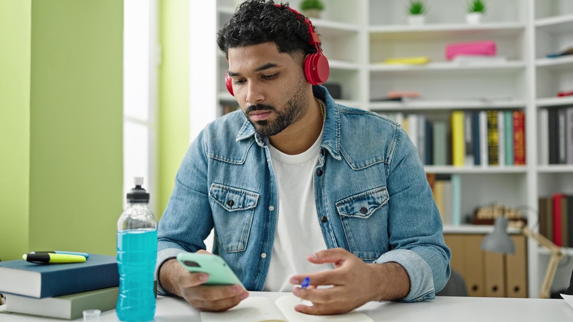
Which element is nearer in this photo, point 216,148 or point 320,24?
point 216,148

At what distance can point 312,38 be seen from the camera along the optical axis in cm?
146

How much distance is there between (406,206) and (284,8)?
2.00ft

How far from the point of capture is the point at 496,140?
10.7 feet

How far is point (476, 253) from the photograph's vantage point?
128 inches

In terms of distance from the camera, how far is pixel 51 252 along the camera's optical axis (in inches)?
40.2

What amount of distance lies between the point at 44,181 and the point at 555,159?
2783mm

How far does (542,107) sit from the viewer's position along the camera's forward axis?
3.33 meters

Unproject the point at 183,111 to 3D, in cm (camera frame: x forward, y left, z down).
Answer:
(295, 55, -27)

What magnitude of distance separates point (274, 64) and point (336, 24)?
203 cm

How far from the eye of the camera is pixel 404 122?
3.37 meters

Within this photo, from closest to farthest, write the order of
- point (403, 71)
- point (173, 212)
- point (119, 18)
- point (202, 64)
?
point (173, 212) < point (119, 18) < point (202, 64) < point (403, 71)

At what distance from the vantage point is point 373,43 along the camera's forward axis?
12.0 feet

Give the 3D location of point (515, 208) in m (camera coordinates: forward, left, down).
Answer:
(3.33, -1.39, 0.29)

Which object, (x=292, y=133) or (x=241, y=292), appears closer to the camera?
(x=241, y=292)

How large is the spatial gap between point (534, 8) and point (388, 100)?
3.26ft

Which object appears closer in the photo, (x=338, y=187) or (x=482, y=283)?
(x=338, y=187)

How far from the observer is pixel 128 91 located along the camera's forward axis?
2592mm

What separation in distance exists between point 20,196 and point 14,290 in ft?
2.10

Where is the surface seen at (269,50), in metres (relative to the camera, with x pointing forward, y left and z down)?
(1.37, 0.04, -0.28)

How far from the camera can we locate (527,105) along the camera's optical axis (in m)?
3.23

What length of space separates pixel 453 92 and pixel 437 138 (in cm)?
43

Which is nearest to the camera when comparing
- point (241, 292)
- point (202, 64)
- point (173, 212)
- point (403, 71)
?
point (241, 292)
